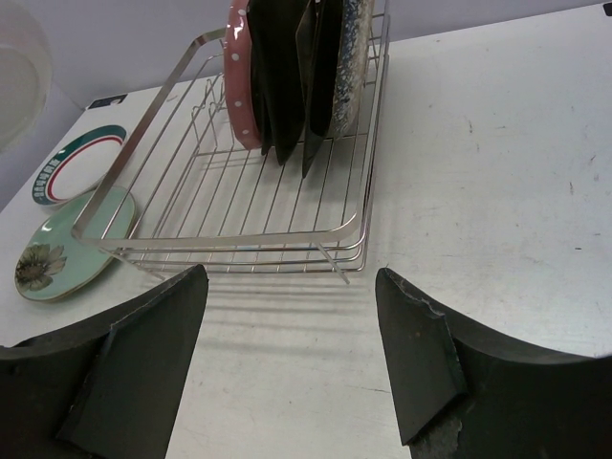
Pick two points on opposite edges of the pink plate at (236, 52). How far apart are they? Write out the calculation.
True size ≈ 2.7 cm
Edges: (224, 76), (250, 73)
Apparent size = sqrt((250 - 224)^2 + (76 - 73)^2) = 26 px
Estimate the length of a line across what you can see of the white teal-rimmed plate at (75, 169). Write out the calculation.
True size ≈ 19.7 cm
Edges: (36, 201), (124, 129)
Apparent size = sqrt((124 - 36)^2 + (201 - 129)^2) = 114 px
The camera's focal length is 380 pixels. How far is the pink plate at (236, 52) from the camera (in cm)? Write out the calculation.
Distance from the camera = focal length * true size / apparent size = 380 * 2.7 / 26 = 39.5 cm
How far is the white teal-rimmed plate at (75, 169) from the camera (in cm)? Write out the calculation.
Distance from the camera = focal length * true size / apparent size = 380 * 19.7 / 114 = 65.7 cm
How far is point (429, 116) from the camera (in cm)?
48.0
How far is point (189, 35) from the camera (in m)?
0.70
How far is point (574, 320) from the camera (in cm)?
29.1
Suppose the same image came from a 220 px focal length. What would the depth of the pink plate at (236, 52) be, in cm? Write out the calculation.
Distance from the camera = focal length * true size / apparent size = 220 * 2.7 / 26 = 22.8 cm
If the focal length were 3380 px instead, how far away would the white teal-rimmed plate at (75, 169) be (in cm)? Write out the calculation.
Distance from the camera = focal length * true size / apparent size = 3380 * 19.7 / 114 = 584.1 cm
